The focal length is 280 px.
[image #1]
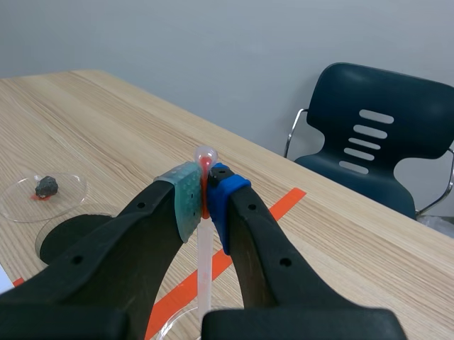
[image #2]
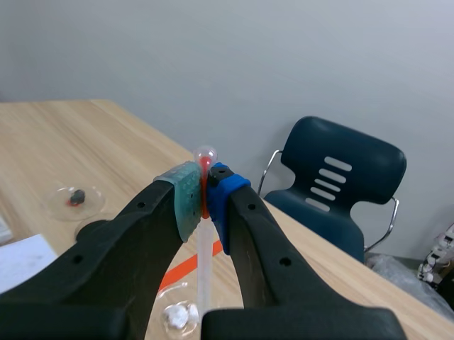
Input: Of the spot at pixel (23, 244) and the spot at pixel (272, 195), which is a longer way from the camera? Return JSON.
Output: {"estimate": "spot at pixel (272, 195)"}
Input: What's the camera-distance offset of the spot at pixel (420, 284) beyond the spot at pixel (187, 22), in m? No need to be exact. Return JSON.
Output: {"estimate_m": 0.43}
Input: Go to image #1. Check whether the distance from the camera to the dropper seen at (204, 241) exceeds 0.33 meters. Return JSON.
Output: {"estimate": false}
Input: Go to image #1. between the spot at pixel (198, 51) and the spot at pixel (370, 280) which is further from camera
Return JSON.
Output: {"estimate": "spot at pixel (198, 51)"}
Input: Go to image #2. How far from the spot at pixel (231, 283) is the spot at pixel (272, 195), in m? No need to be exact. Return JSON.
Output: {"estimate_m": 0.78}
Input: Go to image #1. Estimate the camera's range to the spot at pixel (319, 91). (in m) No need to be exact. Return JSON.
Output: {"estimate_m": 0.90}
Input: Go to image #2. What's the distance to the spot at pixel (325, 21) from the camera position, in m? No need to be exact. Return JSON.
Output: {"estimate_m": 0.95}
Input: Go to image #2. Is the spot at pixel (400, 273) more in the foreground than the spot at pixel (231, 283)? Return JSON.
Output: {"estimate": false}
